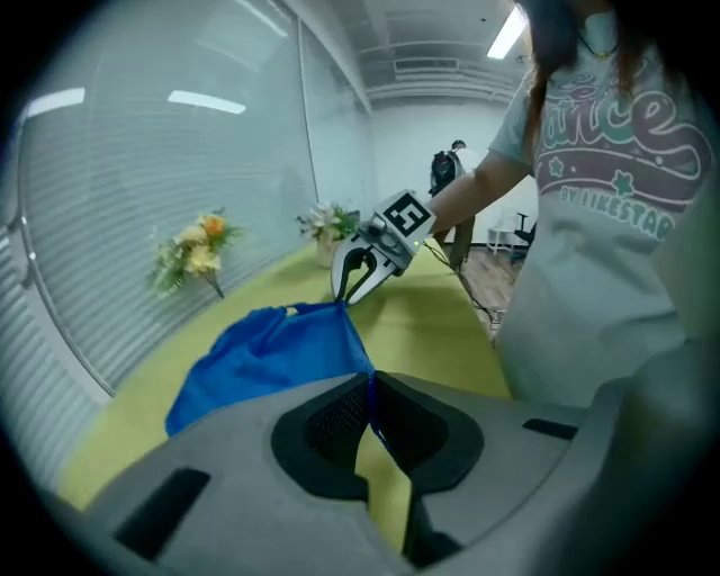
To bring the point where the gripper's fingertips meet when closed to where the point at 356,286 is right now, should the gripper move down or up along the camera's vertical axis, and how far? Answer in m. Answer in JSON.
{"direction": "up", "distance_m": 0.056}

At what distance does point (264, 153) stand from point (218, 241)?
1.374 feet

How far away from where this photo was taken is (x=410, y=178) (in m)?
2.38

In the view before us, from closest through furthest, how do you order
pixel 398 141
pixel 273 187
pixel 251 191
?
pixel 251 191 → pixel 273 187 → pixel 398 141

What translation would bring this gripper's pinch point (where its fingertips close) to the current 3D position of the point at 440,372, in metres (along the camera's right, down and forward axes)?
(0.077, 0.045, 0.065)

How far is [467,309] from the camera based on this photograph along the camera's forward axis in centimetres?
26.3

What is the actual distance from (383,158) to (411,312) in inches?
116.47

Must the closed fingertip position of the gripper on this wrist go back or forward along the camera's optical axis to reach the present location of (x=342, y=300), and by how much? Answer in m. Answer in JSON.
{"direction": "forward", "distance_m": 0.126}

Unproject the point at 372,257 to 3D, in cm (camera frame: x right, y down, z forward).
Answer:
(1.1, -4.8, 26.1)

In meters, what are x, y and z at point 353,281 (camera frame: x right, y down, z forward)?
(-0.029, -0.014, 0.397)

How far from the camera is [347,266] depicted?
254mm

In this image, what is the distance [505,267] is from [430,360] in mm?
2734

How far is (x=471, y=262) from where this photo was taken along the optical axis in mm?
2280

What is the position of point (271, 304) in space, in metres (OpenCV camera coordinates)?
(-0.205, 0.036, 0.341)

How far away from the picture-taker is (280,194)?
59.7cm

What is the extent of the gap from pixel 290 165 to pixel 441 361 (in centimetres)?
87.8

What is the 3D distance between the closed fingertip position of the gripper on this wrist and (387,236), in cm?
19.0

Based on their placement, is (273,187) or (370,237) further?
(273,187)

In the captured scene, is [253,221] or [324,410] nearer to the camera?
[324,410]

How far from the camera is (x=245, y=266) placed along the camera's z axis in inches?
19.06

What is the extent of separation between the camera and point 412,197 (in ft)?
0.75

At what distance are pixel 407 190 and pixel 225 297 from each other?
1.662ft

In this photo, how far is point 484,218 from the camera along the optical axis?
2549 mm

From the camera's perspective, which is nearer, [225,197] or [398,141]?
[225,197]

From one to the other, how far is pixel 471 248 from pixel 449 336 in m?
3.27

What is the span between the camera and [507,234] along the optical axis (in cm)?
246.9

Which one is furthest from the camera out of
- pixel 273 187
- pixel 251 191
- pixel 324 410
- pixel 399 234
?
pixel 273 187
